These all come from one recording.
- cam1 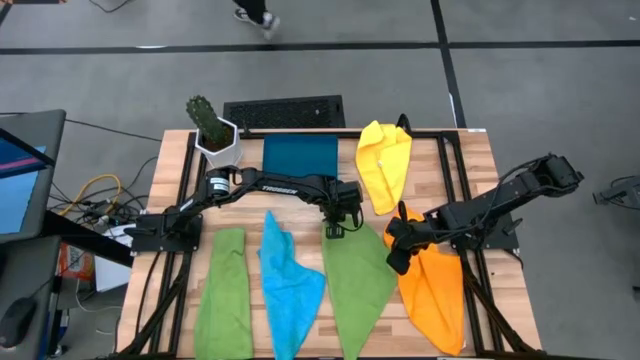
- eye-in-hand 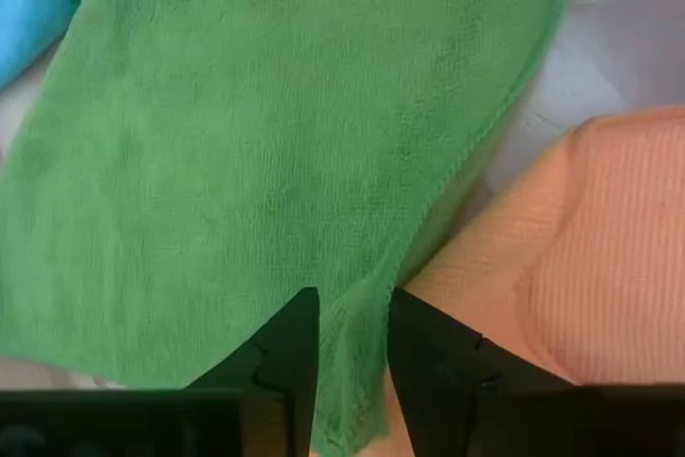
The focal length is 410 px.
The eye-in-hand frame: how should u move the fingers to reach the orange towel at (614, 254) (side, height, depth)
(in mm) 73 to the right / 10 up / 7 forward
